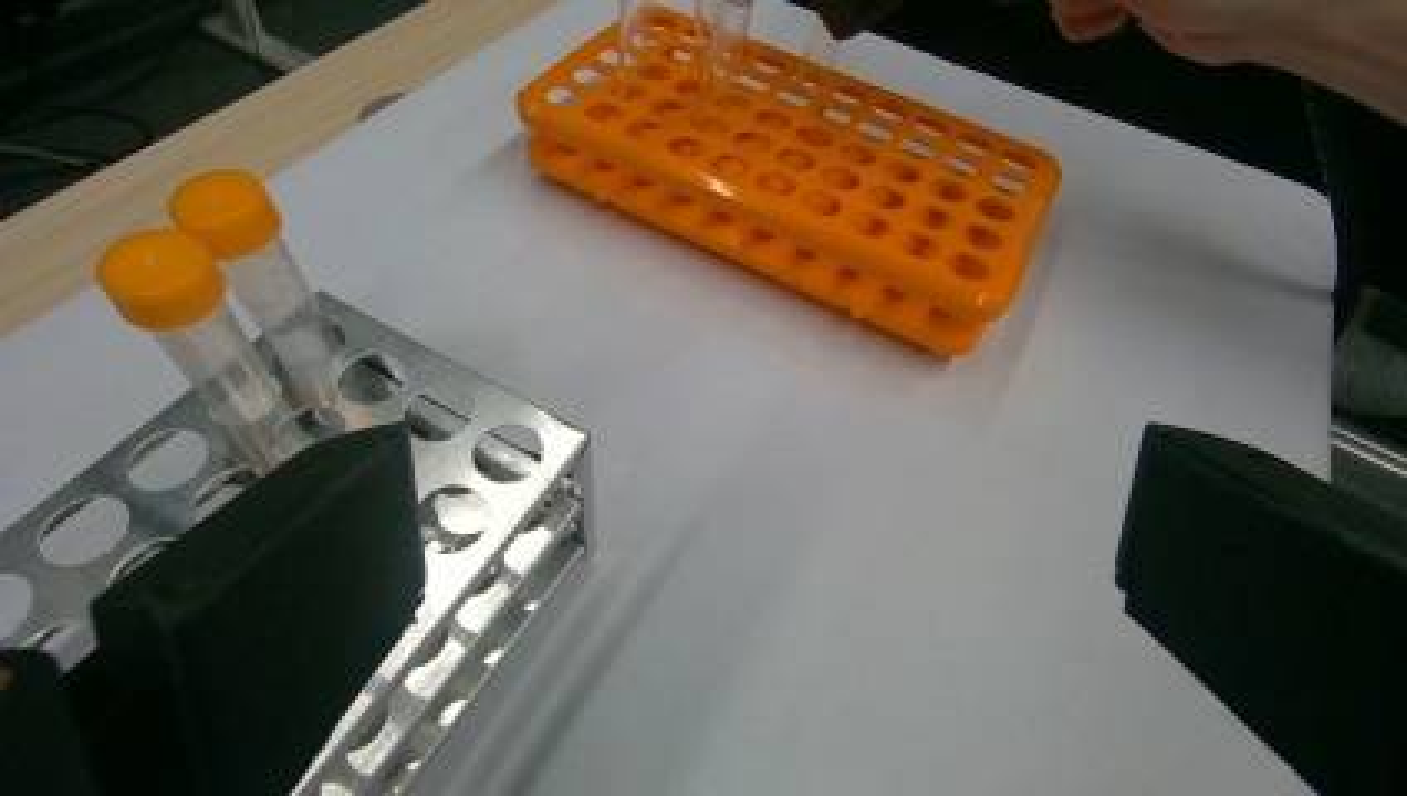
the orange rack major axis length: 24 cm
estimated depth of the orange-capped tube at (220, 207): 16 cm
the orange rack depth value: 32 cm
